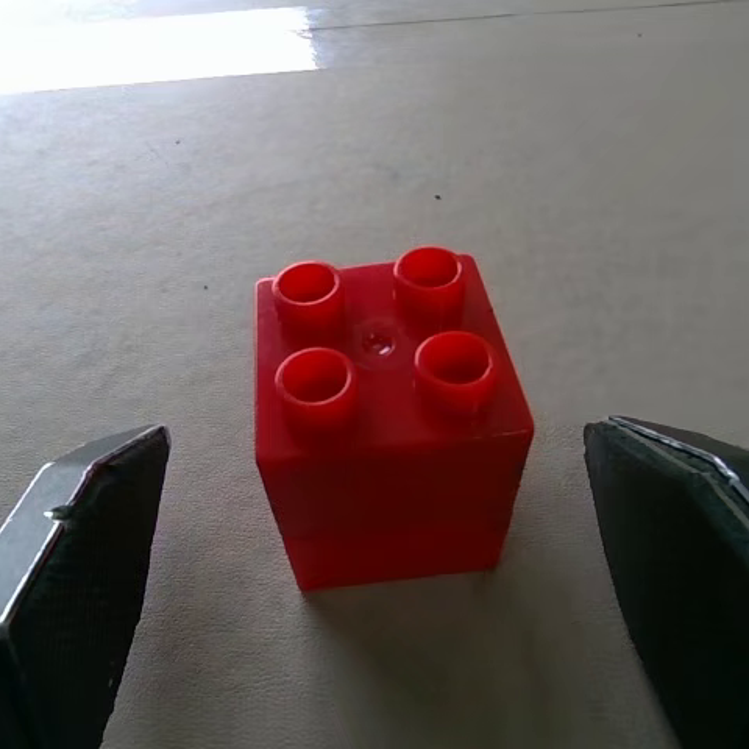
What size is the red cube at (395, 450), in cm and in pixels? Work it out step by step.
Real size: about 4.8 cm
Edges: (374, 265), (410, 575)
Size in pixels = sqrt((410 - 374)^2 + (575 - 265)^2) = 312 px
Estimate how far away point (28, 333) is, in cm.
14.1
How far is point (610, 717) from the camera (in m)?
0.08
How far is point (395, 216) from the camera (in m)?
0.15
